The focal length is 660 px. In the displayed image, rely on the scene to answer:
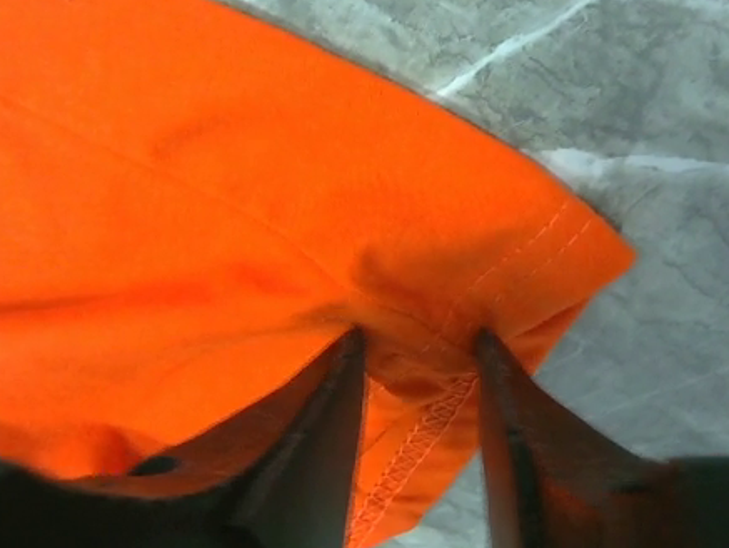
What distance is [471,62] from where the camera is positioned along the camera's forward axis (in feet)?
0.399

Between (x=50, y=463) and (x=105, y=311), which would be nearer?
(x=105, y=311)

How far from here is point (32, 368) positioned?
0.543 ft

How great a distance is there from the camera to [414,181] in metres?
0.131

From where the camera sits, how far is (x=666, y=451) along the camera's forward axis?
157 mm

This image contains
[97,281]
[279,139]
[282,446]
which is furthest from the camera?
[97,281]

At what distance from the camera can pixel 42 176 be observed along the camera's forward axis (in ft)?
0.484

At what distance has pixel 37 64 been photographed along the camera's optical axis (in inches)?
5.27

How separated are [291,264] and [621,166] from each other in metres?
0.072

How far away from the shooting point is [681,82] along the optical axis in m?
0.115

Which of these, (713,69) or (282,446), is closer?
(282,446)

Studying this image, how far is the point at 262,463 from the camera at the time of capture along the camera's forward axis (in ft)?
0.257

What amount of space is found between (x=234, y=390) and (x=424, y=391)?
48 millimetres

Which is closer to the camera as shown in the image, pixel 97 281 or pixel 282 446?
pixel 282 446

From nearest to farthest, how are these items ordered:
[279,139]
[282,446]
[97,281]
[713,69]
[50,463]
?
[282,446], [713,69], [279,139], [97,281], [50,463]

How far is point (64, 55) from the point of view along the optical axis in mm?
132

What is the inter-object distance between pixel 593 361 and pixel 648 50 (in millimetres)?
70

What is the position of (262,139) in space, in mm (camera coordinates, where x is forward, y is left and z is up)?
(134, 20, 27)

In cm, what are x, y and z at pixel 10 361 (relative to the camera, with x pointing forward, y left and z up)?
(16.5, 8.3, -2.1)

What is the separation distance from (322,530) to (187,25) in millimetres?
93

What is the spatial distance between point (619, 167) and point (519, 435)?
0.215ft

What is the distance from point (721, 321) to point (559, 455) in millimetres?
82

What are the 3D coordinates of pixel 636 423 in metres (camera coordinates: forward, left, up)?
(0.154, -0.066, -0.037)
